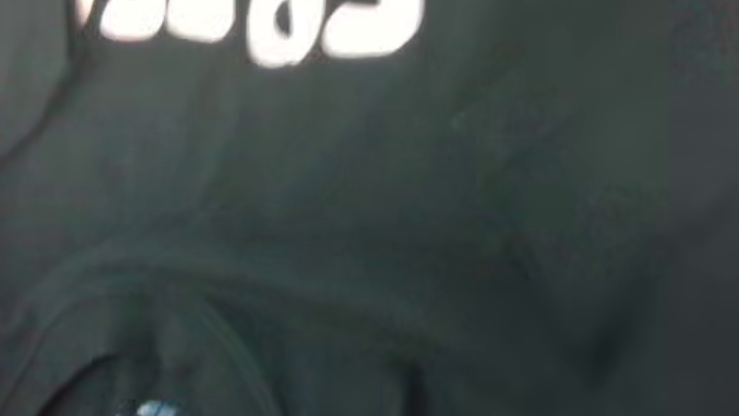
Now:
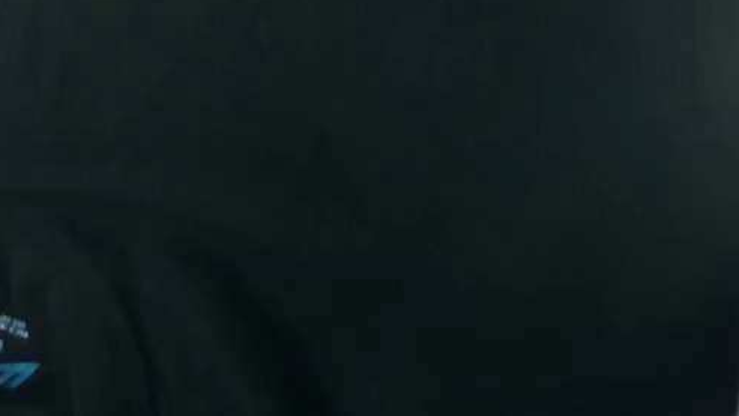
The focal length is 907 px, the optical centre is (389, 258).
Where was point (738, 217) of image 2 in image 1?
out of view
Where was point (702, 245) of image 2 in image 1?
out of view
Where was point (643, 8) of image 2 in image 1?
out of view
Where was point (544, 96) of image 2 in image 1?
out of view
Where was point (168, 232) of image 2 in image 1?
out of view
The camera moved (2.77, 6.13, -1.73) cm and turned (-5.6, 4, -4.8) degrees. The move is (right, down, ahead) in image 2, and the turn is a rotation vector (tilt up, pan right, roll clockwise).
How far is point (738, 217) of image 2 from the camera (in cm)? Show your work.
Same point in image 1: out of view, so can't triangulate
Depth by eye ≈ 20.0 cm
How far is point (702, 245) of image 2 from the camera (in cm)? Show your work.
Same point in image 1: out of view, so can't triangulate
Depth by eye ≈ 20.4 cm
